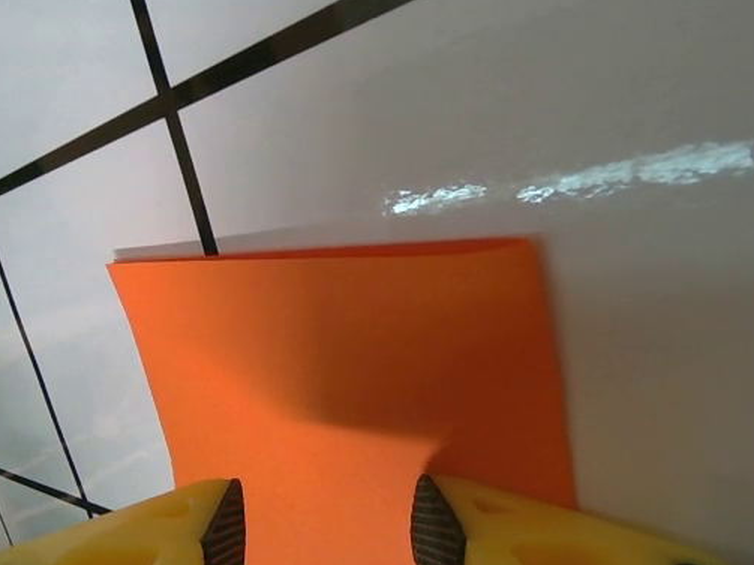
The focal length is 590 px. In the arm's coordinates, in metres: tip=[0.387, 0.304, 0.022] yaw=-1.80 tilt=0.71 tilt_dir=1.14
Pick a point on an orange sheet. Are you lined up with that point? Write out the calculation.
Orange sheet: pixel (318, 375)
Going straight down, the gripper lands at: (362, 482)
Error right in the image ≈ -0.007 m
Error up in the image ≈ 0.019 m
Image right, in the arm's axes = (cos(yaw), sin(yaw)) = (cos(-1.80), sin(-1.80)) = (-0.227, -0.974)
Image up, in the arm's axes = (-sin(yaw), cos(yaw)) = (0.974, -0.227)
Move = error right × image right + error up × image up = -0.007 × (-0.227, -0.974) + 0.019 × (0.974, -0.227) = (0.020, 0.003) m
Target = tip + move = (0.387, 0.304) + (0.020, 0.003) = (0.407, 0.307) m
Length of the move = √(0.020² + 0.003²) = 0.02022 m
Lined up (within 0.02 m)? 0.02022 ≥ 0.02, so no
